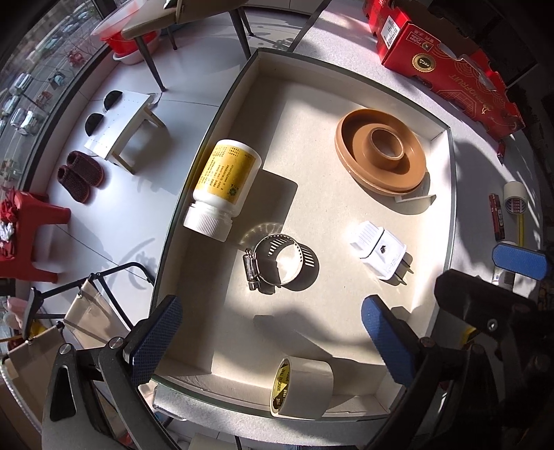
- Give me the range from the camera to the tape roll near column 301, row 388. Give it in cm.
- Looks like 10.4 centimetres.
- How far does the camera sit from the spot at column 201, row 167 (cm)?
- It's 12.7 centimetres away.
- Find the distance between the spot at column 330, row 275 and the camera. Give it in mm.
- The camera is 153 millimetres from the spot at column 330, row 275.
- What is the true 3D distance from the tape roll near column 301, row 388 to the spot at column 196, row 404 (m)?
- Estimated: 0.110 metres.
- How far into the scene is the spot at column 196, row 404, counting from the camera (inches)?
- 5.5 inches from the camera.
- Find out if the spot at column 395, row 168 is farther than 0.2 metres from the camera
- no
